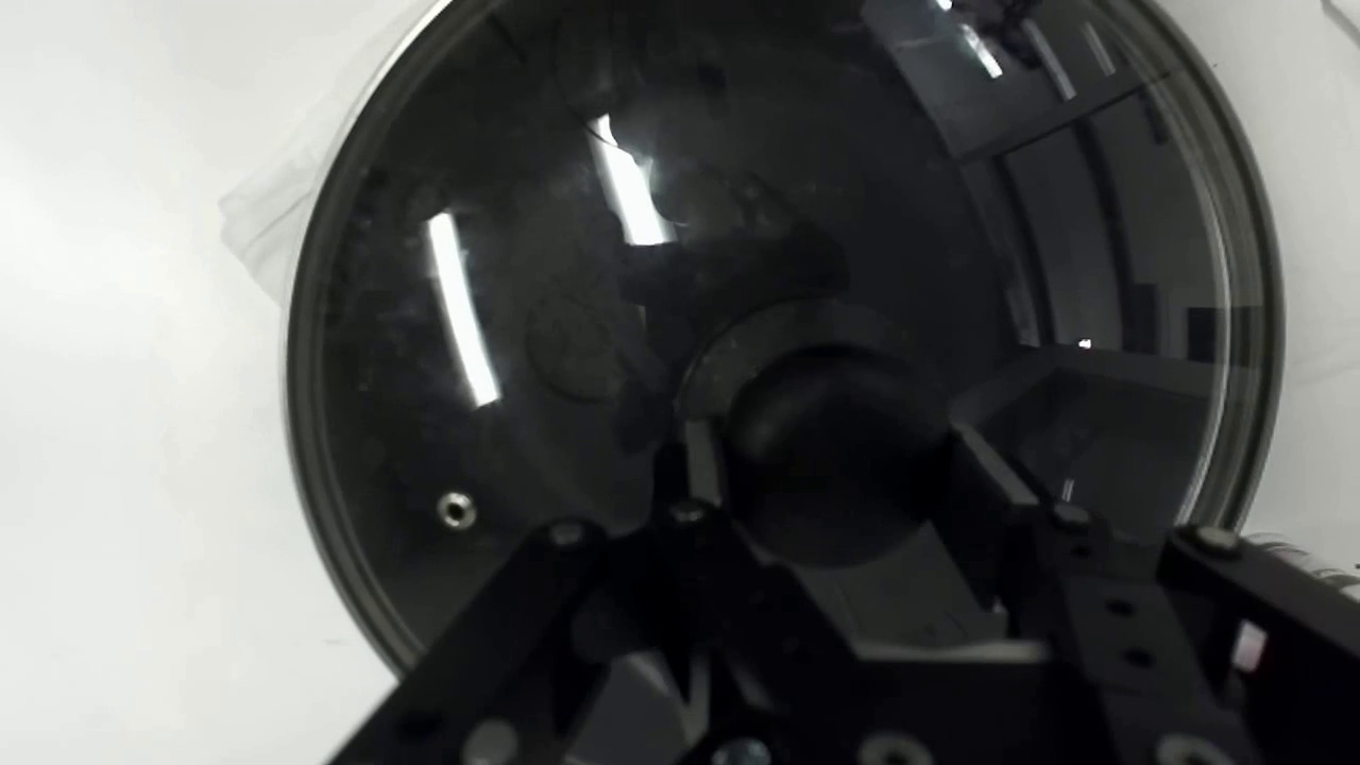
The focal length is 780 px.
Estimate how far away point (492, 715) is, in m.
0.084
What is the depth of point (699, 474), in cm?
14.4
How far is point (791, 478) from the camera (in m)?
0.156
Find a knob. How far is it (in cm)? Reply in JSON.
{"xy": [840, 457], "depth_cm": 15.5}
